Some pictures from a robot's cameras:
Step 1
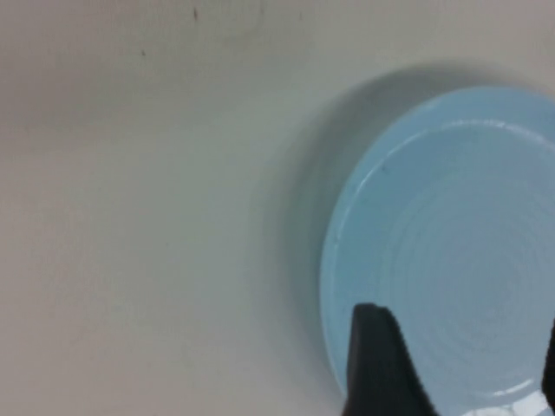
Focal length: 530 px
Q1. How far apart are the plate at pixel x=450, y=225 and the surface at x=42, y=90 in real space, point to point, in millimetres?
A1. approx. 184 millimetres

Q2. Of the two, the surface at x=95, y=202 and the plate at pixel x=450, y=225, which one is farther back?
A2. the plate at pixel x=450, y=225

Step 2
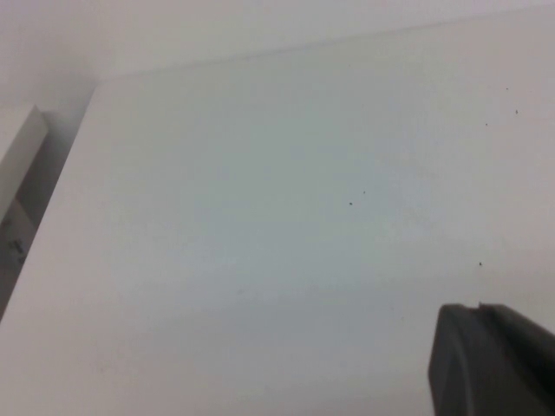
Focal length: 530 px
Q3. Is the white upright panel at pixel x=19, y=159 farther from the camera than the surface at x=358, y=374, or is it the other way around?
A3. the white upright panel at pixel x=19, y=159

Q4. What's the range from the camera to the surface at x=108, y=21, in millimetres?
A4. approx. 528 millimetres

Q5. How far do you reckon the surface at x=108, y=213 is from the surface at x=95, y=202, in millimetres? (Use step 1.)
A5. approx. 6 millimetres

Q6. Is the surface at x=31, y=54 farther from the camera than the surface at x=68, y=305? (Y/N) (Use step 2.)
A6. Y

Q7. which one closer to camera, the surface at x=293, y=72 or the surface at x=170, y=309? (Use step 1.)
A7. the surface at x=170, y=309

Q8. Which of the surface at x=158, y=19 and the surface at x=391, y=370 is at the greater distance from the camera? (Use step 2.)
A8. the surface at x=158, y=19

